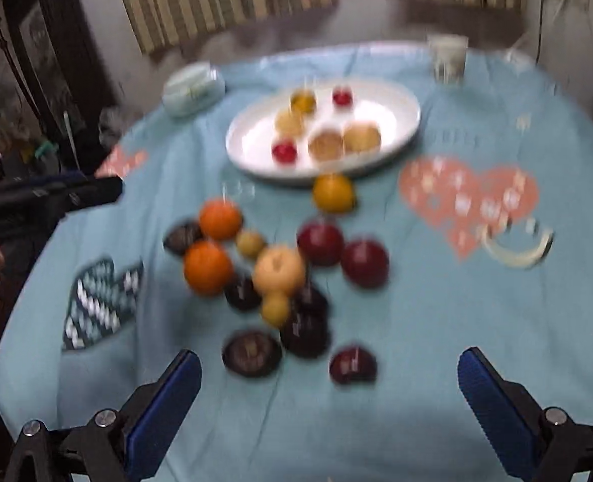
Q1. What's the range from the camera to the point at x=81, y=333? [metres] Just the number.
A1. 0.290

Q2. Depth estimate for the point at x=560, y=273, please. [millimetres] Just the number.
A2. 194

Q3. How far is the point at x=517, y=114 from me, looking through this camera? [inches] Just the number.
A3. 13.2

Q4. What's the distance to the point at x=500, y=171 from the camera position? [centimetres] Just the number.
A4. 28.0

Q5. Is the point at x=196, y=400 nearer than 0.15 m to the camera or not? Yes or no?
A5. No

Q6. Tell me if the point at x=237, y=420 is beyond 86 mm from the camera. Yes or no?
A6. Yes

